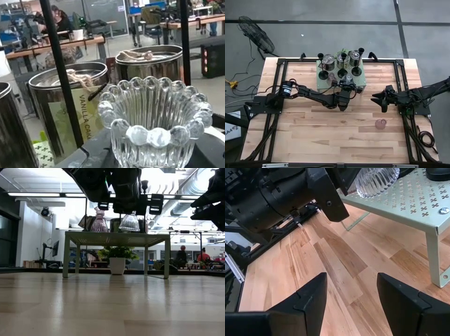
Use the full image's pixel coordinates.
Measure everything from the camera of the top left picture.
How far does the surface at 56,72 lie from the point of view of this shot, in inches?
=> 9.1 in
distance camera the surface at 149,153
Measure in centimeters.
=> 6.9 cm
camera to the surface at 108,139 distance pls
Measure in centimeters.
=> 8.2 cm
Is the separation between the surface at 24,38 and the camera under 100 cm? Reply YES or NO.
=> NO
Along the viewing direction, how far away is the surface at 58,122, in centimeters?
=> 19.4 cm
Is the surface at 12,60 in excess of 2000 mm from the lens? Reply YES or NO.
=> YES
